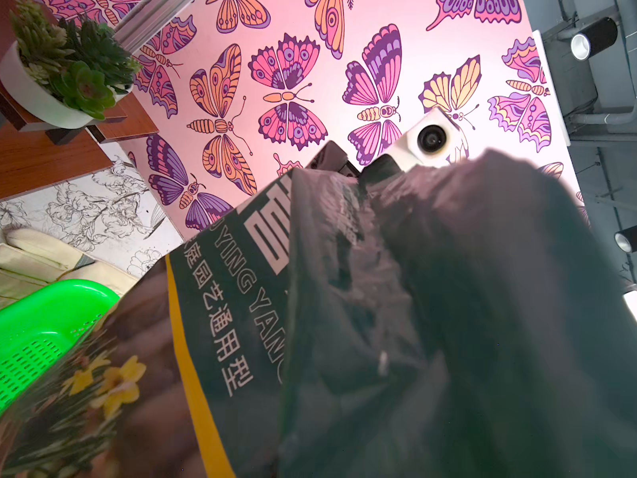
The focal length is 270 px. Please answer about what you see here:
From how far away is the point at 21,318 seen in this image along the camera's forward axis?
0.366 meters

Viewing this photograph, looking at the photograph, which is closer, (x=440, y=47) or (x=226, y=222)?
(x=226, y=222)

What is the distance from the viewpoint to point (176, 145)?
70.4 centimetres

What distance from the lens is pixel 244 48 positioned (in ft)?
1.986

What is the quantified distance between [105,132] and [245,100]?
11.72 inches

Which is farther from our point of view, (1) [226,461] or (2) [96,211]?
(2) [96,211]

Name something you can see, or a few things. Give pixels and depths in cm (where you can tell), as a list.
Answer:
- bag (371, 310)
- potted succulent (61, 83): 27.1 cm

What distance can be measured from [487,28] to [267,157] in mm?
542

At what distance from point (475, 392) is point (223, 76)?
0.738 m

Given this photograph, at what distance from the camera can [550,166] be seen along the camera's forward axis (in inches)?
23.28

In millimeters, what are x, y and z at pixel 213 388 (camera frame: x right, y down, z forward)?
(-33, 44, 86)

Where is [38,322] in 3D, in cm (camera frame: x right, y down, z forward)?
(-39.5, 11.1, 39.3)

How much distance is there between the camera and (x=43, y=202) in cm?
48.1

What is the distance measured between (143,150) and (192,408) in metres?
0.814

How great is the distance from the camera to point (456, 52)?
1.805 ft

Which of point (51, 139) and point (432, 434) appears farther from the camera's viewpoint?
point (51, 139)

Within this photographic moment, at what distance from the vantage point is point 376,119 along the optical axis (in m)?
0.613

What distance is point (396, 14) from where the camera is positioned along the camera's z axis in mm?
544
